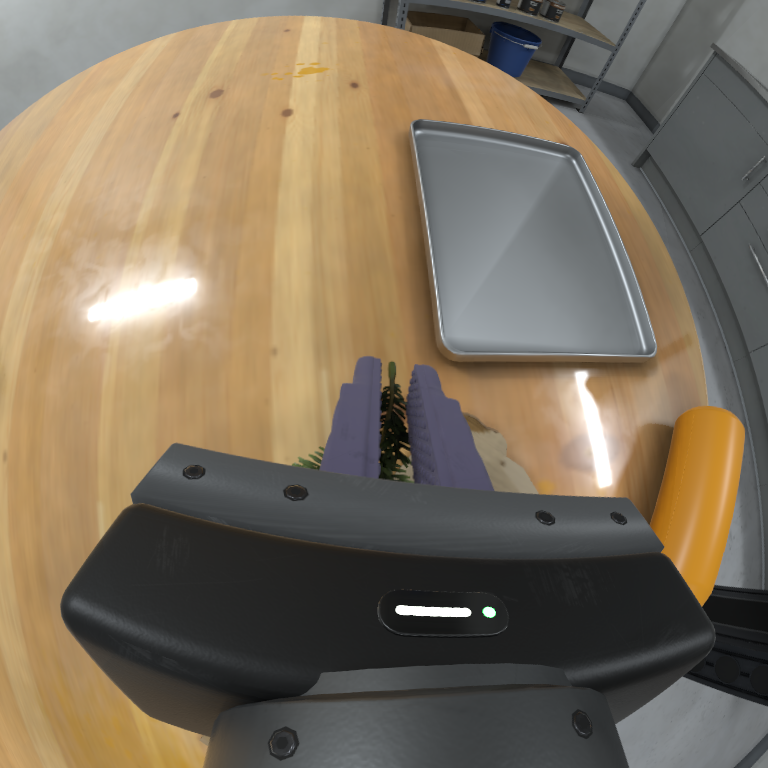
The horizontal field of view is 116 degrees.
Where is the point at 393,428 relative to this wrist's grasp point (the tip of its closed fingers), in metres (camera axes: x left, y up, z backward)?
(0.000, -0.021, 0.010)

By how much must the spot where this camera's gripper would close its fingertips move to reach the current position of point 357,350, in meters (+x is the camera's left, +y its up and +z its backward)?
(0.023, 0.022, -0.069)

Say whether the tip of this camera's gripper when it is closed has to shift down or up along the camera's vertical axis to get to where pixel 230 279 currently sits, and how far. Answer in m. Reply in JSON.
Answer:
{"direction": "up", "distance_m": 0.078}

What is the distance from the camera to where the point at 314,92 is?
343 mm

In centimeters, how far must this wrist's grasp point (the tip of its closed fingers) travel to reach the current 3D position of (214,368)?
13.3

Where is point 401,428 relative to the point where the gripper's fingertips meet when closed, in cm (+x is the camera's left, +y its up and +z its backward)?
(-0.3, -2.1, 1.2)

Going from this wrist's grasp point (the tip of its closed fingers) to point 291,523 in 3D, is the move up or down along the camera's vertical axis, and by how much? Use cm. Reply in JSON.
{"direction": "down", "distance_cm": 2.4}

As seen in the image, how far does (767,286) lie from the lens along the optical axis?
92.9 centimetres

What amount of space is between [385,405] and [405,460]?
0.029 metres

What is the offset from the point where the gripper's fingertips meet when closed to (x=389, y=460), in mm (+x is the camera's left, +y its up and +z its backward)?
(2, -35, 16)

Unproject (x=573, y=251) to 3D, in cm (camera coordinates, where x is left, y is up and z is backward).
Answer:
(-17.3, 12.1, -30.1)

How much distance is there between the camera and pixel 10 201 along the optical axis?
271 mm

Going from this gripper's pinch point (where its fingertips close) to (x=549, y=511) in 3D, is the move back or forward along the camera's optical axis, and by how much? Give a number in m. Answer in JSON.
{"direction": "back", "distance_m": 0.113}

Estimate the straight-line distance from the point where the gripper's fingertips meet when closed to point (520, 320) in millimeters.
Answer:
140

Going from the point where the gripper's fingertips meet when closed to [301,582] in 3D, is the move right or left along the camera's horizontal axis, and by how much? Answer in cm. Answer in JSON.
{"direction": "left", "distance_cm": 1.6}

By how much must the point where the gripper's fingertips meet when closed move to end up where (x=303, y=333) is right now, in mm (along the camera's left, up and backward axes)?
(60, 34, -69)

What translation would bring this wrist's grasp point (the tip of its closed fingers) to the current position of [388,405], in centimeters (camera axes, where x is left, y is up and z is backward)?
(0.3, -1.1, 0.4)

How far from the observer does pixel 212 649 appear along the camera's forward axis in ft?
0.114

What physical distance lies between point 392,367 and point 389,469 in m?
0.052
